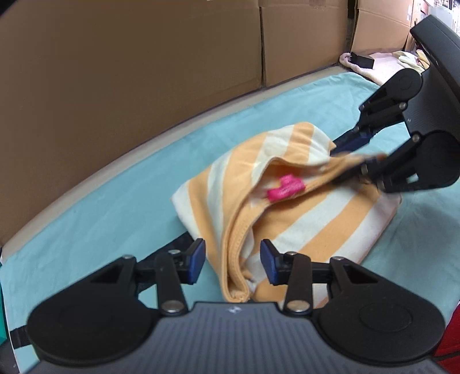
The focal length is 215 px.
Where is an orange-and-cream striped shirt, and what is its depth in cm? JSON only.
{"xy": [302, 207], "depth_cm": 20.4}
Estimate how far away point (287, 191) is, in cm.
18.6
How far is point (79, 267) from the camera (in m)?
0.208
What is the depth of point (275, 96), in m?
0.384
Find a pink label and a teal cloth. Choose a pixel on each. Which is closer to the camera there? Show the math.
Pink label: pixel (284, 188), depth ≈ 18.7 cm
Teal cloth: pixel (101, 207), depth ≈ 26.2 cm
Compare the depths: 18.7 < 26.2
Closer to the camera: pink label
